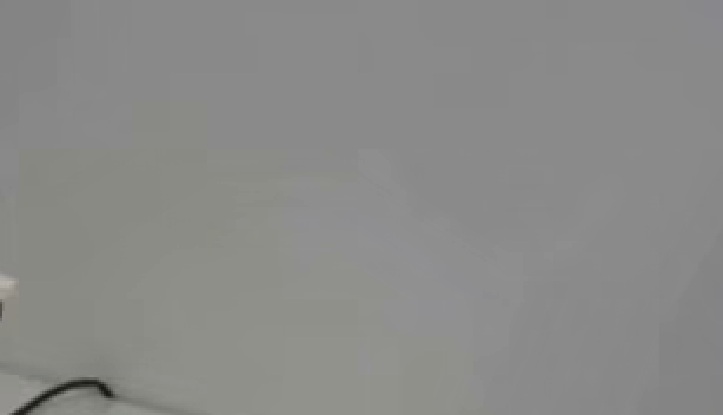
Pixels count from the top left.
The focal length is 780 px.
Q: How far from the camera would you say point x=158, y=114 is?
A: 61 centimeters
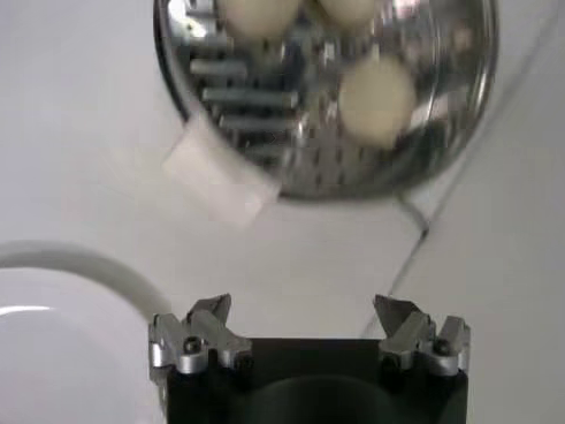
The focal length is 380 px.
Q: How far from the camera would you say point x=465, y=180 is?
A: 61 centimeters
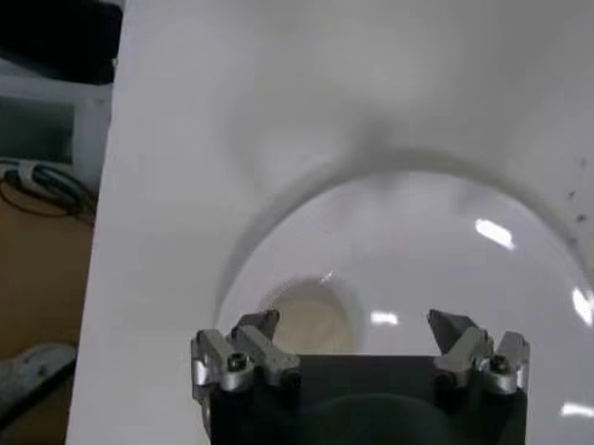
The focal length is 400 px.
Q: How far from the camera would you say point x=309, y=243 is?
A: 31 centimeters
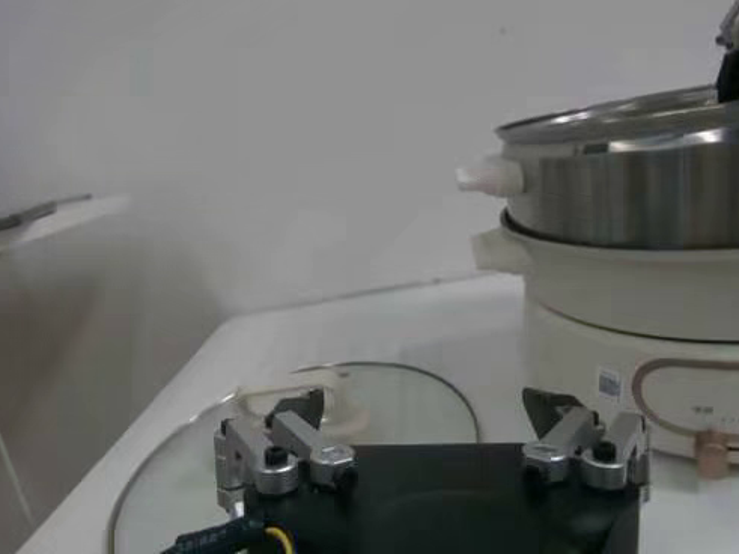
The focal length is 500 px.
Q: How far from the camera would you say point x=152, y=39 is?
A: 68 centimeters
